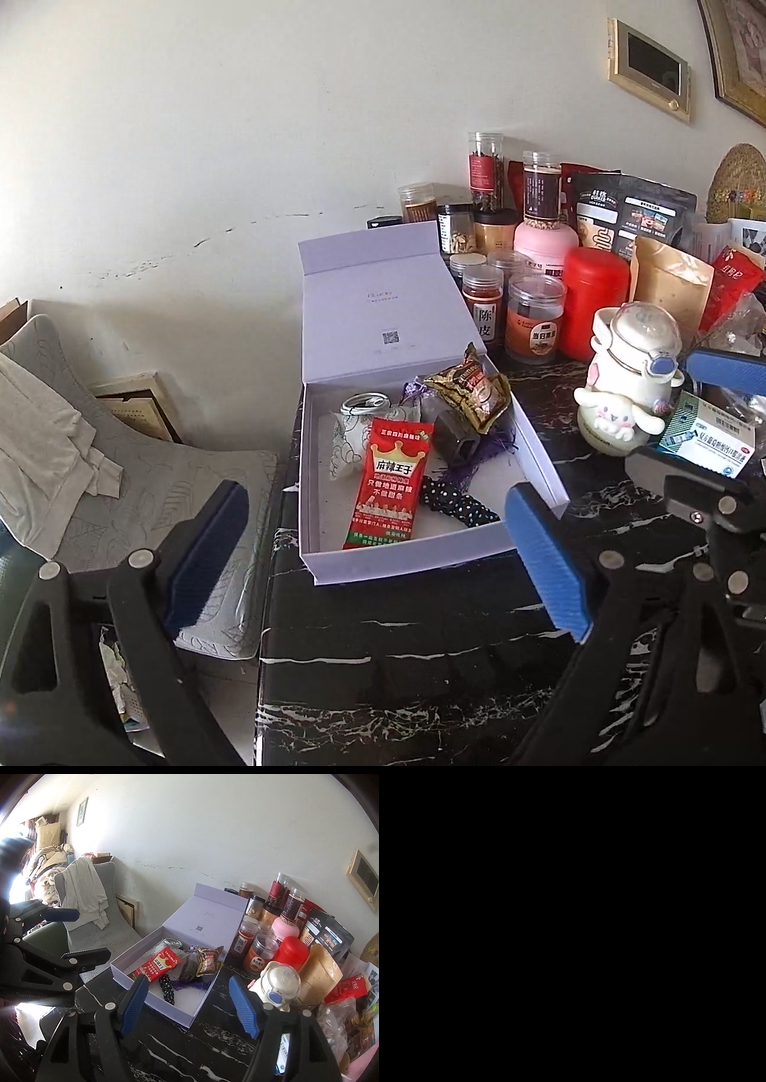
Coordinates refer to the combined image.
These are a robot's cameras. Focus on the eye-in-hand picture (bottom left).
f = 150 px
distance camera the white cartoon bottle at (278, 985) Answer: approximately 20.8 centimeters
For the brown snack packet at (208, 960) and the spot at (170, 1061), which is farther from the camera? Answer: the brown snack packet at (208, 960)
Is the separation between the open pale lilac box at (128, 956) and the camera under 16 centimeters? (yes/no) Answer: no
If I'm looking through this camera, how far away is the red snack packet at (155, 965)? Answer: approximately 35.0 centimeters
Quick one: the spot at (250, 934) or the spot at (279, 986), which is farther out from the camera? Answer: the spot at (250, 934)
